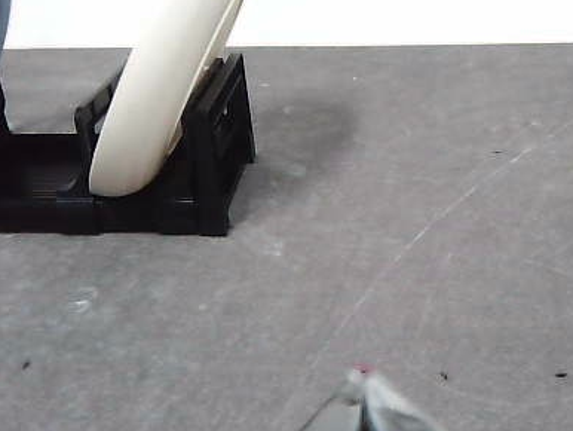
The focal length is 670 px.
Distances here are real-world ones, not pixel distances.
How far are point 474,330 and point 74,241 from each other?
9.81 inches

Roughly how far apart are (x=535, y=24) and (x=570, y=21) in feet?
0.12

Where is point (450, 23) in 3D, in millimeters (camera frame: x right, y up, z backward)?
(180, 211, -738)

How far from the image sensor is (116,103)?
346mm

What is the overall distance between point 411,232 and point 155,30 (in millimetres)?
184

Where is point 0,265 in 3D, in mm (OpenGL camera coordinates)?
(-164, -30, -412)

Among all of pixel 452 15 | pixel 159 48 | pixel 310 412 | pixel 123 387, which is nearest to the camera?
pixel 310 412

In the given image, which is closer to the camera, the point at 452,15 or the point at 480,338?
the point at 480,338

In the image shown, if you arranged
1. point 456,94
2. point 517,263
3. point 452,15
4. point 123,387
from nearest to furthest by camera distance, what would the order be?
point 123,387
point 517,263
point 456,94
point 452,15

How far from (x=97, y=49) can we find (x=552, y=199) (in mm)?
563

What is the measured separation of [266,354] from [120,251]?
136 millimetres

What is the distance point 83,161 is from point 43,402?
0.573 ft

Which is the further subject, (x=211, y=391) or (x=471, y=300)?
(x=471, y=300)

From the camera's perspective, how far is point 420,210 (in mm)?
431

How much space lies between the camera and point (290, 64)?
712 millimetres

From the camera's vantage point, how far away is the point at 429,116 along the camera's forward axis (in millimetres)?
569

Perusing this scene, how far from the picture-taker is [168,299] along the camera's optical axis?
0.37m

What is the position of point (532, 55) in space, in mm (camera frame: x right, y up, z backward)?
(255, 167, -688)

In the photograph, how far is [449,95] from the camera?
1.995 feet

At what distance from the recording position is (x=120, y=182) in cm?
38.9

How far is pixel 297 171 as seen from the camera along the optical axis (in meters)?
0.49

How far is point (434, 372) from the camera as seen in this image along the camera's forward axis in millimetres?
299

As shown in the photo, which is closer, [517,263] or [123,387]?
[123,387]
